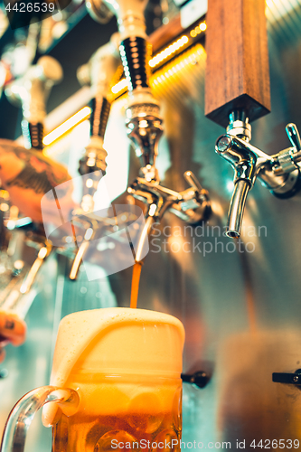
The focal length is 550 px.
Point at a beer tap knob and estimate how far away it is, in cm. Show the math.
Location: (34, 97)
Edges: (25, 146), (42, 56)
Size in pixels = sqrt((42 - 25)**2 + (146 - 56)**2) = 92 px
Physical size ~ 15.4 cm
Depth = focal length * physical size / size in pixels = 550 * 15.4 / 92 = 92.1 cm
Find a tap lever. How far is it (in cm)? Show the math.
Location: (196, 379)
Edges: (181, 377), (209, 380)
Size in pixels = sqrt((209 - 181)**2 + (380 - 377)**2) = 28 px
Physical size ~ 3.0 cm
Depth = focal length * physical size / size in pixels = 550 * 3.0 / 28 = 58.9 cm
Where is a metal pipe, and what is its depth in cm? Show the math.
Location: (237, 208)
Edges: (231, 236), (242, 180)
Size in pixels = sqrt((242 - 231)**2 + (236 - 180)**2) = 57 px
Physical size ~ 5.0 cm
Depth = focal length * physical size / size in pixels = 550 * 5.0 / 57 = 48.2 cm
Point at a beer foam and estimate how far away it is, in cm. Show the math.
Location: (116, 347)
Edges: (54, 358), (183, 333)
Size in pixels = sqrt((183 - 54)**2 + (358 - 333)**2) = 131 px
Physical size ~ 11.6 cm
Depth = focal length * physical size / size in pixels = 550 * 11.6 / 131 = 48.7 cm
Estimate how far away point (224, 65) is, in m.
0.55
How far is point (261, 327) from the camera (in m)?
0.55
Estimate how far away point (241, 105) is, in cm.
53.3
